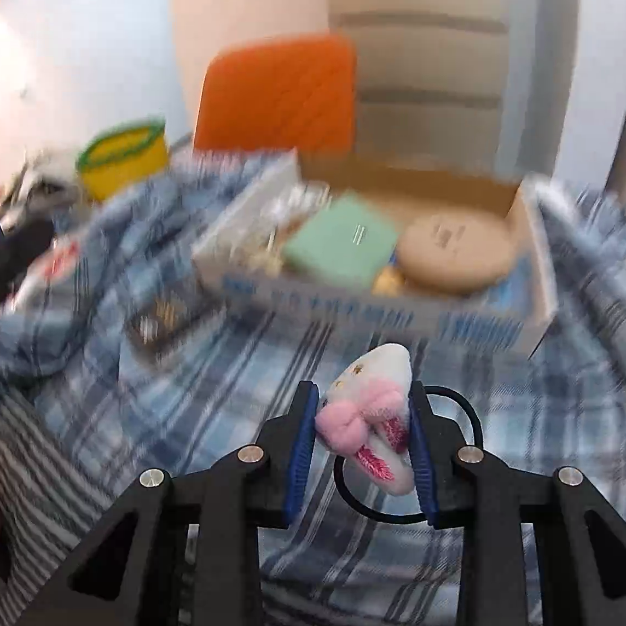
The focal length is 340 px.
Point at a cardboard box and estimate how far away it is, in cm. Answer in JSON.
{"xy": [489, 323], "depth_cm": 17.9}
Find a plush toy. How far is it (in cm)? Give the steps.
Pixel: (361, 422)
Endpoints: (316, 420), (408, 418)
Size in pixels = √((408 − 316)² + (420 − 418)²) = 92 px
True size ≈ 2.8 cm
Distance = focal length × true size ÷ size in pixels = 340 × 2.8 ÷ 92 = 10.3 cm
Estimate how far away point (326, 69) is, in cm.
43.4
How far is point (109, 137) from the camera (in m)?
0.367
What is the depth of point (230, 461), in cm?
7.1
